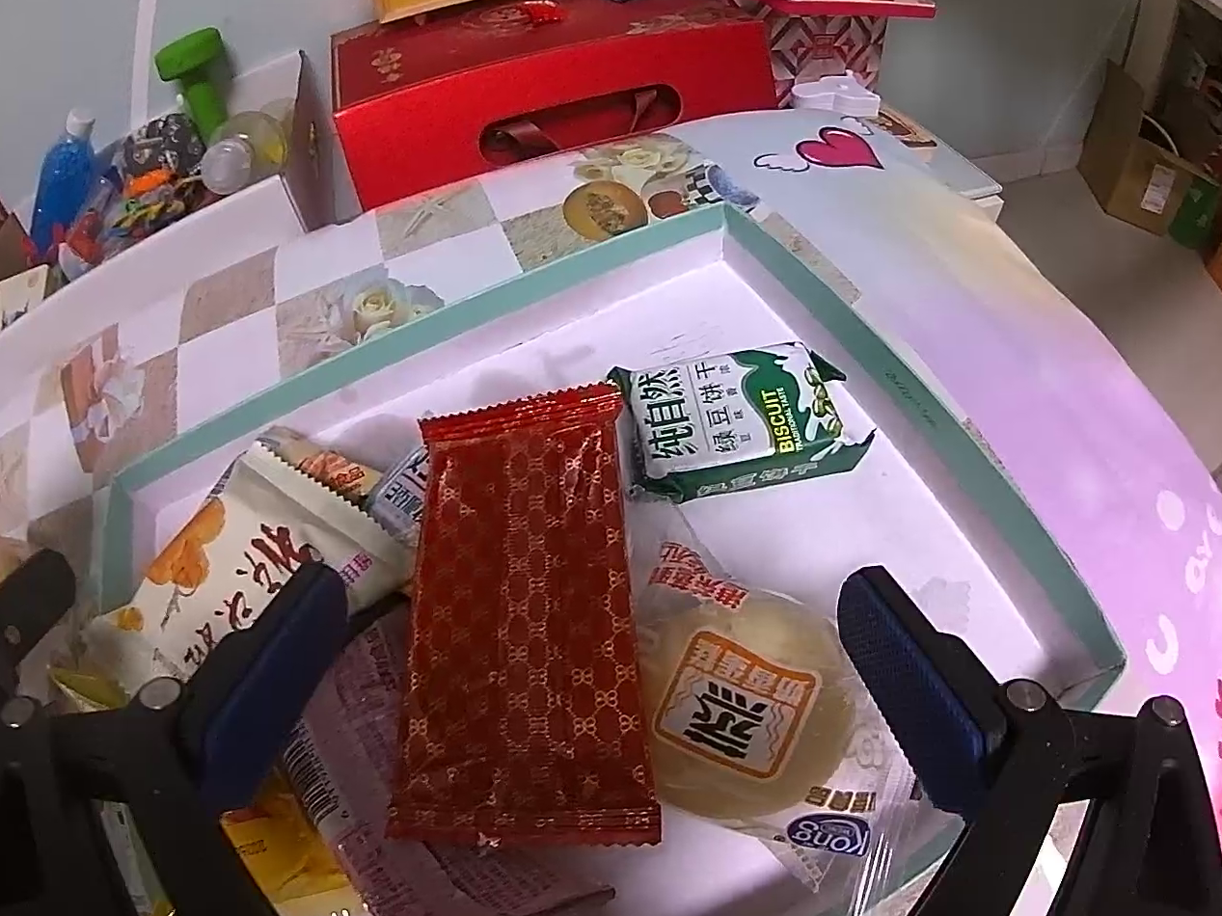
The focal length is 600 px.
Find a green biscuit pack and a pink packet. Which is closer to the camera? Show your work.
Green biscuit pack: at (740, 420), depth ≈ 17.8 cm
Pink packet: at (493, 886), depth ≈ 9.9 cm
Depths: 9.9 < 17.8
Answer: pink packet
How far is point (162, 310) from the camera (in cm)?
27.7
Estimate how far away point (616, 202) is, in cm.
29.7
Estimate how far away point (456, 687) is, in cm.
12.2
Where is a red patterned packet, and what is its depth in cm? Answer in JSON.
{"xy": [520, 716], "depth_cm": 11.6}
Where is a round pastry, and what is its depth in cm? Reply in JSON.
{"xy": [746, 690], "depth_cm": 10.7}
